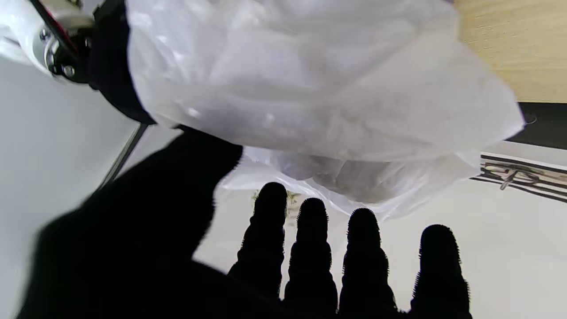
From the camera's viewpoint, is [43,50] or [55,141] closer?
[43,50]

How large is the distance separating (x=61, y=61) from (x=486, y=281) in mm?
562

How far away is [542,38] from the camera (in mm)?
271

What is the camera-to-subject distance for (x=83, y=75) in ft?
0.842

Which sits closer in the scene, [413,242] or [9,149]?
[413,242]

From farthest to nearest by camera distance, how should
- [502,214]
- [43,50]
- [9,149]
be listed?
[9,149] → [502,214] → [43,50]

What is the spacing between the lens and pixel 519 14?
0.260m

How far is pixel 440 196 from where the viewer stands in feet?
1.309

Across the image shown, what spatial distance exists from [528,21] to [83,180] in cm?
144.4

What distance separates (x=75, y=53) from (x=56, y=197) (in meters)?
1.096

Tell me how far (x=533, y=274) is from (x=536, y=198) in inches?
4.09

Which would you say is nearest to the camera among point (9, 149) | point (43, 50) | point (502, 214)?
point (43, 50)

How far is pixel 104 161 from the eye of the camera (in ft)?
3.618

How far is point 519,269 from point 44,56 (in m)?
0.601

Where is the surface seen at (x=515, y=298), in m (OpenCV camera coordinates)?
(0.274, 0.166, 0.286)

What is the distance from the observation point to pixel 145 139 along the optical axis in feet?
3.820

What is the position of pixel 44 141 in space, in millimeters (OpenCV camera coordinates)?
(-933, -77, 910)

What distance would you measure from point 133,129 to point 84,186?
326mm

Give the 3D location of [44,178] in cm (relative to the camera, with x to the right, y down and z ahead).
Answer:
(-97.0, 6.7, 94.5)

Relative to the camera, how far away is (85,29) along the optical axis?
0.262 metres

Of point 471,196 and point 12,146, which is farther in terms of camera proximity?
point 12,146

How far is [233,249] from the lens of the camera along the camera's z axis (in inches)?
21.67

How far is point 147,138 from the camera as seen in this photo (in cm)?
116.5
